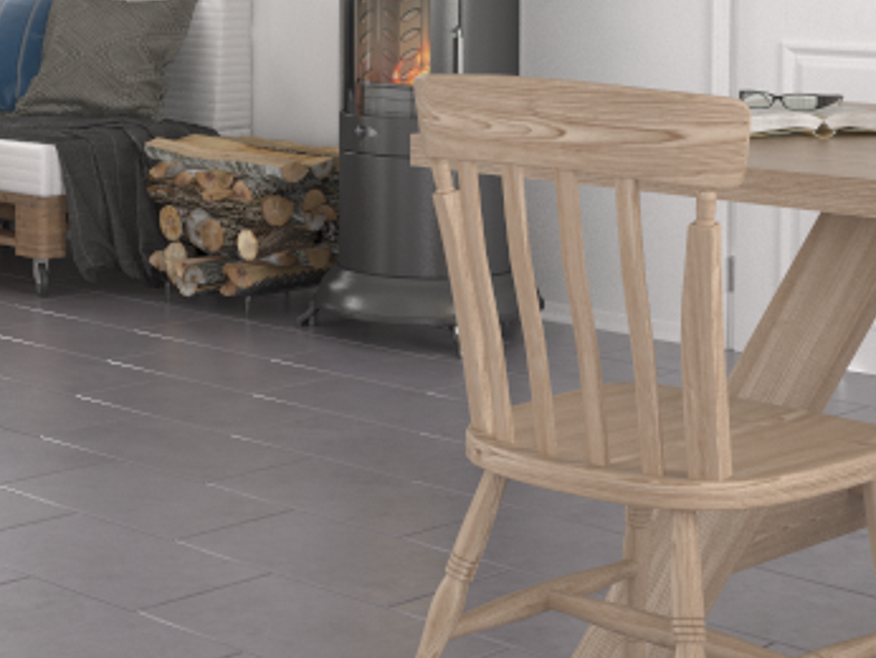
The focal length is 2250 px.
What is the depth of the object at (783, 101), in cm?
346.3
